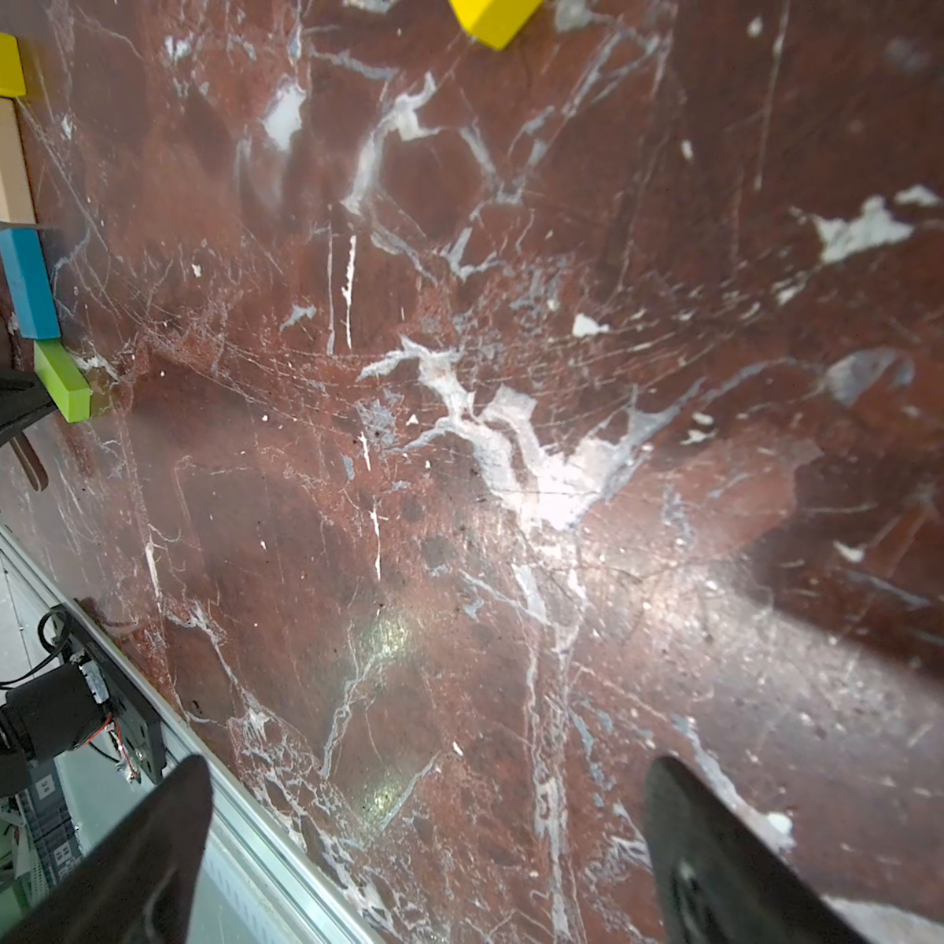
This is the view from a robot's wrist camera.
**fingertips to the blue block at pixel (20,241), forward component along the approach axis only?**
10.8in in the pointing direction.

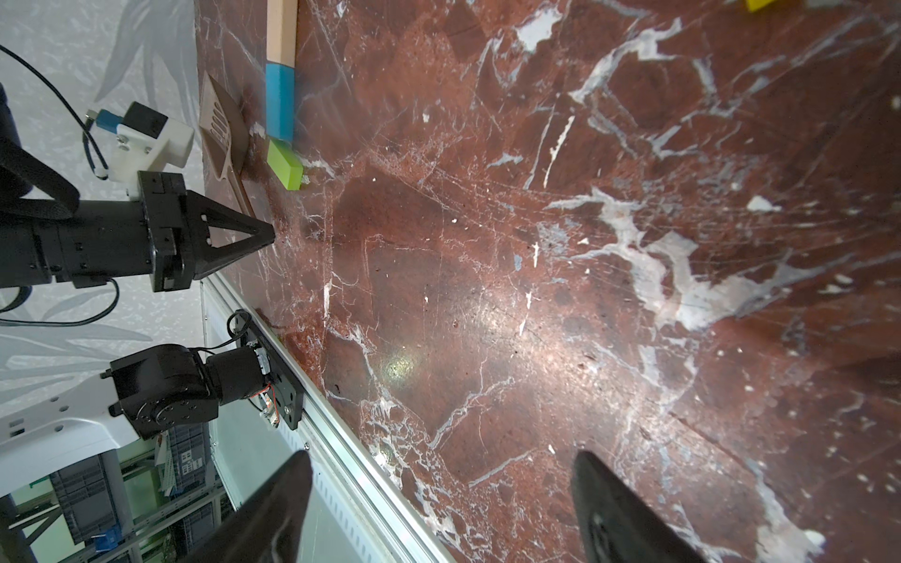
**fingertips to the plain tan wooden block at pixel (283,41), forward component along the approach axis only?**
11.0in in the pointing direction.

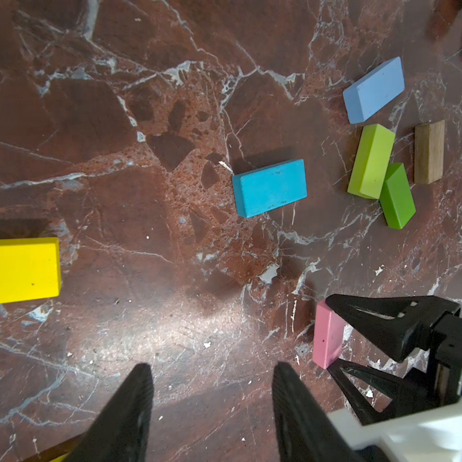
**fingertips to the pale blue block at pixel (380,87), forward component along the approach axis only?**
7.7in in the pointing direction.

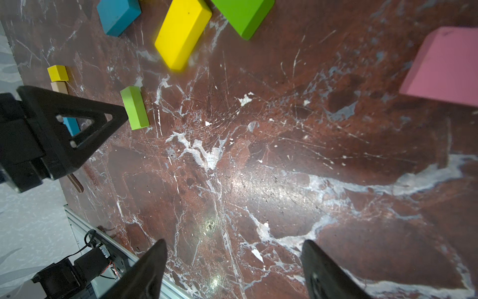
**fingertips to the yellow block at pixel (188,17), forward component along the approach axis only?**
4.4in in the pointing direction.

